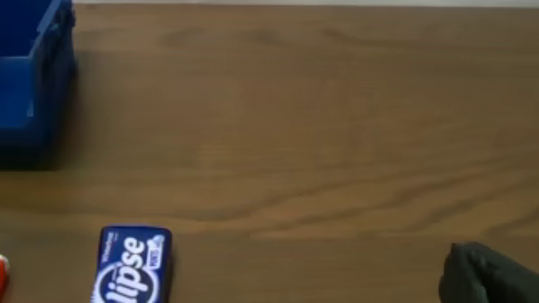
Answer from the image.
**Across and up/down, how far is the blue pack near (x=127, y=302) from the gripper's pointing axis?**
3.3 cm to the left, then 13.8 cm down

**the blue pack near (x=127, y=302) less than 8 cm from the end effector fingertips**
no

